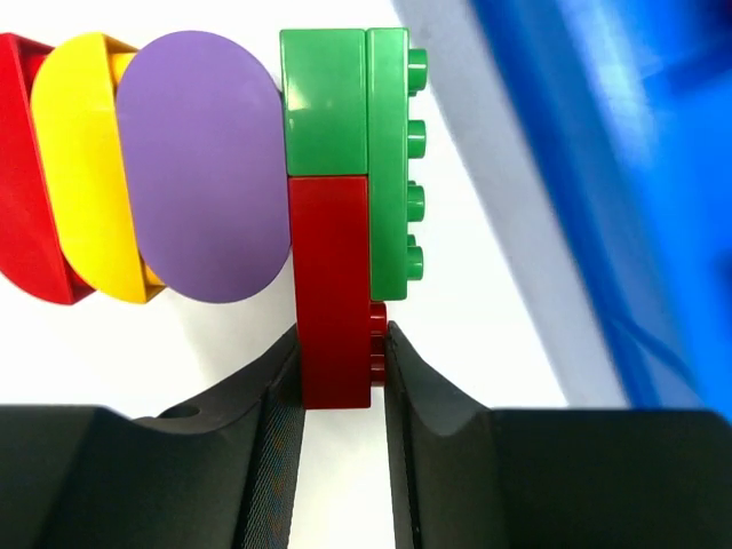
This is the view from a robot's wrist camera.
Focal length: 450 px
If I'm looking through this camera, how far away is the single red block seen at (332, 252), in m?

Maybe 0.111 m.

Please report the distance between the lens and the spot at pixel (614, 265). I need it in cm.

Depth: 16.4 cm.

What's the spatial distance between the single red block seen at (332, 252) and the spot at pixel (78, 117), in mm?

66 mm or so.

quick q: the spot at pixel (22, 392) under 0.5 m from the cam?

Yes

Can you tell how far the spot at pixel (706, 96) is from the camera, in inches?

I'd estimate 6.8 in.

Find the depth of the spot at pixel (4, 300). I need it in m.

Roughly 0.214 m from the viewpoint.

